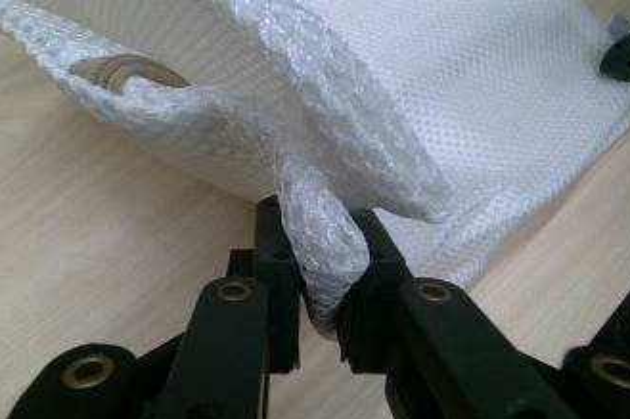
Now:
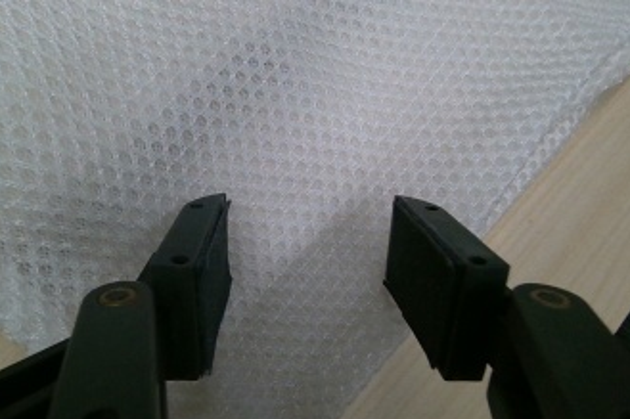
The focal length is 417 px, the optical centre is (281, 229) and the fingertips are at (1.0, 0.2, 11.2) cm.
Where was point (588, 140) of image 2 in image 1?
[500, 270]
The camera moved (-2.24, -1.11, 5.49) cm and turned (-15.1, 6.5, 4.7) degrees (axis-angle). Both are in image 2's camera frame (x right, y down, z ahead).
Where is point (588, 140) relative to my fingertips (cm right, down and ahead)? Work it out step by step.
Match in image 1: (500, 270)
Lens distortion: small
With the camera's turn undone = (500, 270) rotated by (15.1, -6.5, -4.7) degrees = (443, 144)
Disparity in x = 443 − 588 = -145 px
Pixels from centre = 443 − 281 = 162 px
Depth = (focal length × move right − pixels from centre × move ahead) / disparity = (417 × (-2.24) − 162 × 5.49) / (-145) = (-934.08 − 889.38) / (-145) = -1823.46 / (-145) = 12.6 cm
Right of the camera = (x − centre x) × depth / focal length = (588 − 281) × 12.6 / 417 = 9.3 cm
Down from the camera = (y − centre y) × depth / focal length = (140 − 229) × 12.6 / 417 = -2.7 cm
Offset = (right, down, depth) − fingertips = (9.3, -2.7, 12.6) − (1.0, 0.2, 11.2) = (8.3, -2.9, 1.4) cm
Is that point where the fingertips would close? no
